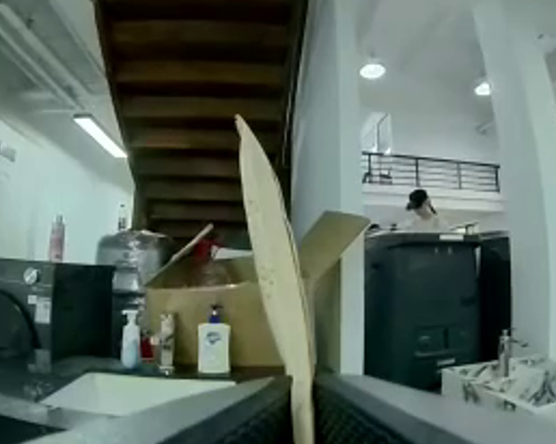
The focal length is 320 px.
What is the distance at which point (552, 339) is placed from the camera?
3.448 ft

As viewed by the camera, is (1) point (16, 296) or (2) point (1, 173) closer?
(1) point (16, 296)

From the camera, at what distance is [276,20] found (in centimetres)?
182.6

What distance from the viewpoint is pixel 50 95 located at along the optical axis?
2.54 m

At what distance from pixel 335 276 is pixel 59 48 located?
259.7 centimetres

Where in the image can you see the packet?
(292, 386)

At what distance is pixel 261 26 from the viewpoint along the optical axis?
1.85m

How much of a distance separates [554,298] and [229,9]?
224.2 centimetres

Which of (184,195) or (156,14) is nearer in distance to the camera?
(156,14)

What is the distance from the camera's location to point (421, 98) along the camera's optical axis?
634.9cm

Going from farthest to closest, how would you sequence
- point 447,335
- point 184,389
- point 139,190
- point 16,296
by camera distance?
1. point 139,190
2. point 447,335
3. point 16,296
4. point 184,389

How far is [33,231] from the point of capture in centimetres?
286.3

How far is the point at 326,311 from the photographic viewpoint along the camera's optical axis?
1.40 meters

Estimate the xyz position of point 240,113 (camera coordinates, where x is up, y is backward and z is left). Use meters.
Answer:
(0.772, -2.238, 0.270)

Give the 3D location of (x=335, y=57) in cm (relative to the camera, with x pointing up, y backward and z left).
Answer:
(77.9, -142.2, -26.4)

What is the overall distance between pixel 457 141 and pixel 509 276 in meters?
6.32

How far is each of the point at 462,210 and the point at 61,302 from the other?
6860 millimetres

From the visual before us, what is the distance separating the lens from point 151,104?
219.0 cm
